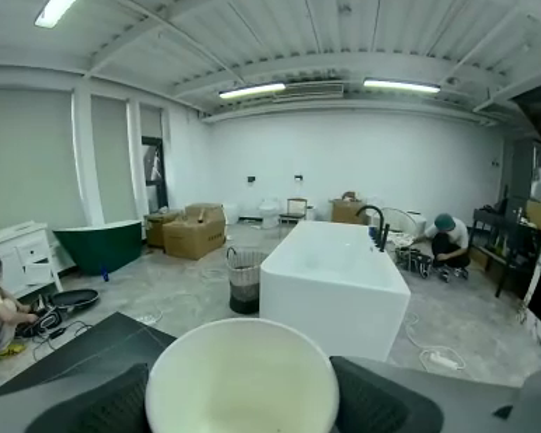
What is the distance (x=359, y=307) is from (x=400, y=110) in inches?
183.98

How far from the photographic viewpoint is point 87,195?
93.29 inches

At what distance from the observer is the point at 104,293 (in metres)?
1.671

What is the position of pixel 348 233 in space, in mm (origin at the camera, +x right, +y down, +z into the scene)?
(732, 142, 1984)

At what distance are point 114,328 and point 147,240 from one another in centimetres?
328.1

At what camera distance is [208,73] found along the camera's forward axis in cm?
342.2

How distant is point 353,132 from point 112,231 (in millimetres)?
4744

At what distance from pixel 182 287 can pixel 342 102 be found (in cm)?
432.1

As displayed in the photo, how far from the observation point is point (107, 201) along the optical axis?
2.775 metres

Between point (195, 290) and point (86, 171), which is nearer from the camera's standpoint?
point (195, 290)

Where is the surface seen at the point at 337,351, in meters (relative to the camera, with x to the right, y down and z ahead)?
(0.390, 0.713, 1.002)

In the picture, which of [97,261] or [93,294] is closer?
[93,294]

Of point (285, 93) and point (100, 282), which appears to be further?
point (285, 93)

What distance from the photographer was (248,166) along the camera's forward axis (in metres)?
5.200

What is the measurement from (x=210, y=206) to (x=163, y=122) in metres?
2.416

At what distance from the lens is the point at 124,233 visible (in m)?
2.370

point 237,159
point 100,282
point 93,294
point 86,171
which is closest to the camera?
point 93,294

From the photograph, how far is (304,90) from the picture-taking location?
3.855 metres

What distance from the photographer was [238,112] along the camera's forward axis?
4705 millimetres

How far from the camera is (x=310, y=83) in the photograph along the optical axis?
11.853 ft

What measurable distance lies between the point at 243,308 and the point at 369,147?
4.298 metres

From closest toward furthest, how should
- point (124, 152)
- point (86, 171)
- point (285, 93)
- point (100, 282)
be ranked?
point (100, 282) < point (86, 171) < point (124, 152) < point (285, 93)

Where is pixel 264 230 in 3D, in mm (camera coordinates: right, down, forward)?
(-126, 285, 4410)
